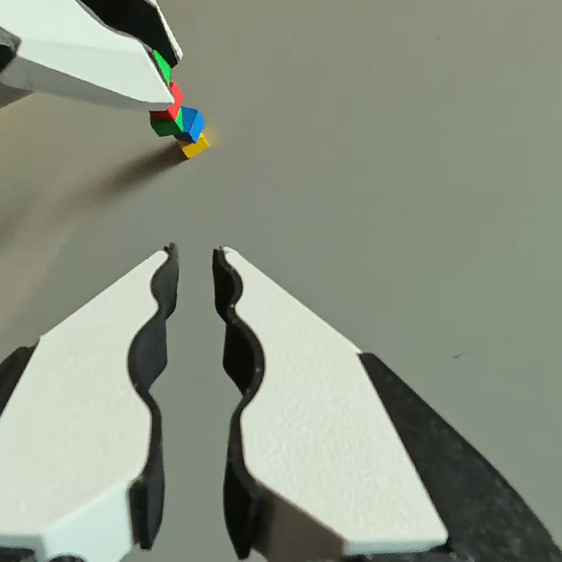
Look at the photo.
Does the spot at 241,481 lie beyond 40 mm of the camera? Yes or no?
Yes

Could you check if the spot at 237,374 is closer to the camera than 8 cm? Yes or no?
No

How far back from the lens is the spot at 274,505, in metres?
Its depth is about 0.068 m.

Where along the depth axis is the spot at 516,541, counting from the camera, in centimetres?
It's about 6.8 cm away.

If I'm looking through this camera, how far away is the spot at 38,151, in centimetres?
I'd estimate 22.7 cm.

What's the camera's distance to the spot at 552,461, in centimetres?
It's about 18.0 cm away.

